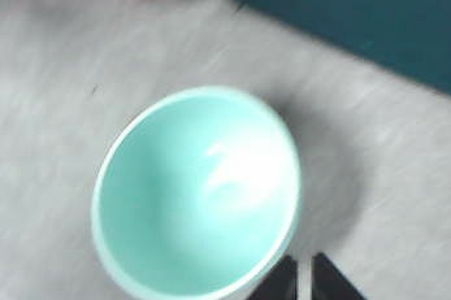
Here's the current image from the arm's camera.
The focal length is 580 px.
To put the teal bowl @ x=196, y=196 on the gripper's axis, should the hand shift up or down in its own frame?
down

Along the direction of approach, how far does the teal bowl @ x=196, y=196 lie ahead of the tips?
23 cm

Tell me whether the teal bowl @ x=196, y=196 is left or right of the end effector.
left

